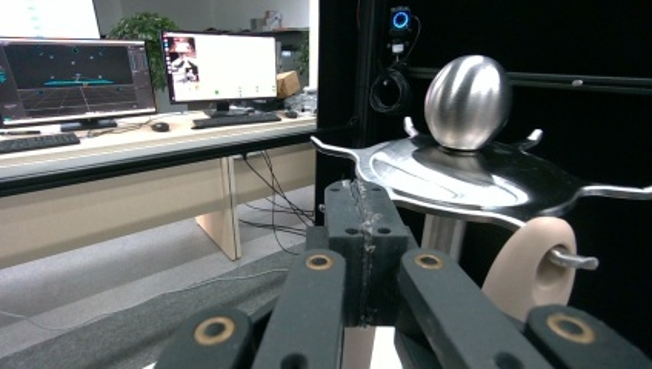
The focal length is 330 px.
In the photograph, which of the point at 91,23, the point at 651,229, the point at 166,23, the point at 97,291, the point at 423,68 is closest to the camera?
the point at 651,229

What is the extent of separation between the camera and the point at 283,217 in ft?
7.554

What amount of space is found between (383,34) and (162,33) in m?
1.054

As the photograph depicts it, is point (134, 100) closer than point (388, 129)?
No

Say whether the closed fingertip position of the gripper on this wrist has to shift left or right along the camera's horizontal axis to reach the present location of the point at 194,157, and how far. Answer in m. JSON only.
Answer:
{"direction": "left", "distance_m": 0.424}

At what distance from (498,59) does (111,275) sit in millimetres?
2000

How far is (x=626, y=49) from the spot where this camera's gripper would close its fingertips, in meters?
1.133

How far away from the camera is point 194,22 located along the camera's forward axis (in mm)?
5386

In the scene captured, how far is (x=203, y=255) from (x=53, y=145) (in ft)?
3.013

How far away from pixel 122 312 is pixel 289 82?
1522mm

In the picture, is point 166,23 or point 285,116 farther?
point 166,23

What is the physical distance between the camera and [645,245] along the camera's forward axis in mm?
901

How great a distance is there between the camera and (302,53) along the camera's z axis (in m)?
5.231

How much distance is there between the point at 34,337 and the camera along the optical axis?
1344mm

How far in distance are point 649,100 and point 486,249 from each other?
653 mm

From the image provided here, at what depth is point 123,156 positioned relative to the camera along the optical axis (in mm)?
960

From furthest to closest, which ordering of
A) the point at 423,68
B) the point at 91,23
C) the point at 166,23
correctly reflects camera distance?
the point at 91,23
the point at 166,23
the point at 423,68

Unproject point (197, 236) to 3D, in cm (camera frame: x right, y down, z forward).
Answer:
(-80.8, 32.2, 210.1)

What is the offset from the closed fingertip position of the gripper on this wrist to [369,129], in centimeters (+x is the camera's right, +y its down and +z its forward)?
(18.0, -24.5, 133.1)

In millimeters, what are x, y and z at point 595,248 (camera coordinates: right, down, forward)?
(802, 188, 983)

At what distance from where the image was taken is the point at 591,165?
95.5 centimetres

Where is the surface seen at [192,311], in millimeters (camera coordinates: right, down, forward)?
(-593, 565, 1484)

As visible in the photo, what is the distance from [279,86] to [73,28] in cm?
386.7

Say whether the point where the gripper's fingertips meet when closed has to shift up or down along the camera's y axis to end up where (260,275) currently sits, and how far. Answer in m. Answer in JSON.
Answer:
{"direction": "down", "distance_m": 0.463}

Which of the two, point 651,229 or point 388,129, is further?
point 388,129

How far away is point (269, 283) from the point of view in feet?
5.467

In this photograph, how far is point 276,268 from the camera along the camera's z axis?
178.1 centimetres
